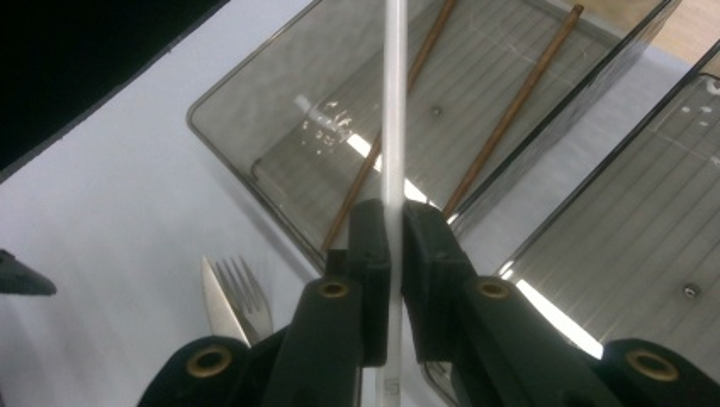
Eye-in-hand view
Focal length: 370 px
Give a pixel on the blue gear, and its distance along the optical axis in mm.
No blue gear visible.
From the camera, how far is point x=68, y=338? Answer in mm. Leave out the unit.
263
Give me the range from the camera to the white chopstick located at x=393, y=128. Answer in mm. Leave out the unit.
88
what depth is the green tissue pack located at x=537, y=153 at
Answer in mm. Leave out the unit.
Green tissue pack not found.
